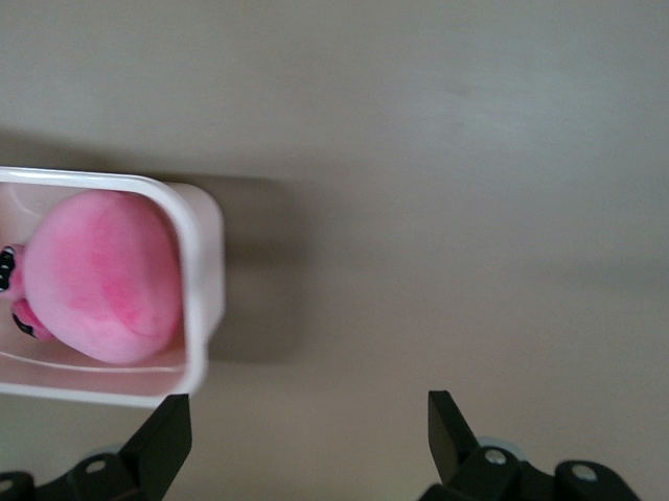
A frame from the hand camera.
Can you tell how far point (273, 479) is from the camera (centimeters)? ~60.9cm
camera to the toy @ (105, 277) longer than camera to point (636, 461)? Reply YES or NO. NO
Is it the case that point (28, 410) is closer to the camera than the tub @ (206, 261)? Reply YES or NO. NO
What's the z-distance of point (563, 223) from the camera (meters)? ~0.468m
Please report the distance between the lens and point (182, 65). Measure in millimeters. ~457mm
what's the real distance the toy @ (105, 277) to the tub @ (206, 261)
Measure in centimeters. ~9.7cm
